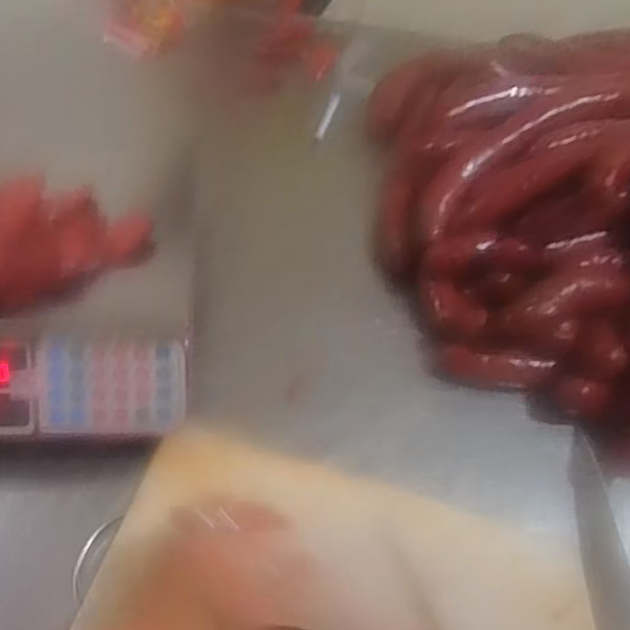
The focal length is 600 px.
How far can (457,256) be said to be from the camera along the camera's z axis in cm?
69.2

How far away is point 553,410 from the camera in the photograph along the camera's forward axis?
62.3cm

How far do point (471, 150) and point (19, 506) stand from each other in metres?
0.61

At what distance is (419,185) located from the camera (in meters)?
0.75

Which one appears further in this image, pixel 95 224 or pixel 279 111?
pixel 279 111

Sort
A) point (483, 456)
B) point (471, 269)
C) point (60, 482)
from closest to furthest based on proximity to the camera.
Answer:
point (60, 482), point (483, 456), point (471, 269)

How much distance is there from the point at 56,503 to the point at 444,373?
0.40 m

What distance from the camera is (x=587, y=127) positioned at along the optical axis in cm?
71.4

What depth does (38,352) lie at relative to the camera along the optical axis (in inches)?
19.80

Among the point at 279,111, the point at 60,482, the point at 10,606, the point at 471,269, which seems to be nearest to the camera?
the point at 10,606

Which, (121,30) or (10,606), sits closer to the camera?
(10,606)

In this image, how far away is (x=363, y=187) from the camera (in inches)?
33.01

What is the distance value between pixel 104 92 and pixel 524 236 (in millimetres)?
619

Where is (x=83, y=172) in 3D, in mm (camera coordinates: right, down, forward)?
(-279, -163, 736)

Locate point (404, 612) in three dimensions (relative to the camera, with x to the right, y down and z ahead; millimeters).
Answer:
(71, 235, 456)

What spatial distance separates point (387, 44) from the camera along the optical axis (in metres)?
1.06

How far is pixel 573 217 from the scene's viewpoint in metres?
0.64

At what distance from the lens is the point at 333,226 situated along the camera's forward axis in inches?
30.94

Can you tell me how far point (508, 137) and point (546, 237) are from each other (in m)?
0.15

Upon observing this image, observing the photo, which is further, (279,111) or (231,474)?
(279,111)

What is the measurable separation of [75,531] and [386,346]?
0.37 m

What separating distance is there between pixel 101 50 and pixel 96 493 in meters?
0.76

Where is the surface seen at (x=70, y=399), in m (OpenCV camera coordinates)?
(-0.217, 0.075, 0.505)
